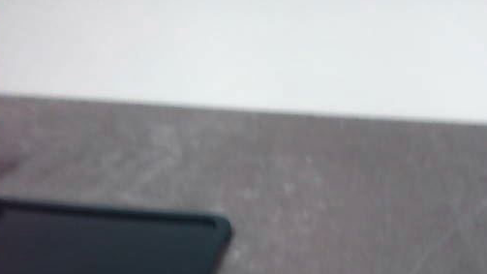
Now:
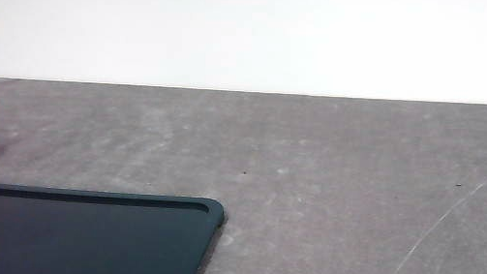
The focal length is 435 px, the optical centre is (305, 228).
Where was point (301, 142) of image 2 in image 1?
[308, 159]
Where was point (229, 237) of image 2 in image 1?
[236, 253]
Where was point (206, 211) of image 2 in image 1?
[213, 227]
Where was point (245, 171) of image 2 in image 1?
[252, 188]
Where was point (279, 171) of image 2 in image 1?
[286, 188]
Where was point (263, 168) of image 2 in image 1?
[270, 185]
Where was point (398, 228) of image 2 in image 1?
[403, 245]
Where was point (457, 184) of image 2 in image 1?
[463, 201]
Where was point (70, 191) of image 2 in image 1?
[80, 205]
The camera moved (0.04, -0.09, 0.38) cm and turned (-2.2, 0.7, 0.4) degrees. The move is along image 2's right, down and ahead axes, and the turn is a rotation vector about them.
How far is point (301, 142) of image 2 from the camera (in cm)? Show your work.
Same point in image 1: (308, 159)
Lens distortion: small
Corrected for the turn = (308, 159) rotated by (2.2, -0.7, -0.4) degrees = (302, 142)
Parallax in x = 302 - 301 = 1 px, too small to triangulate
Depth by eye ≈ 54.0 cm
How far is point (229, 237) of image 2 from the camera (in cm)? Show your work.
Same point in image 1: (236, 253)
Lens distortion: small
Corrected for the turn = (236, 253) rotated by (2.2, -0.7, -0.4) degrees = (231, 237)
Parallax in x = 231 - 229 = 2 px, too small to triangulate
Depth by eye ≈ 36.3 cm
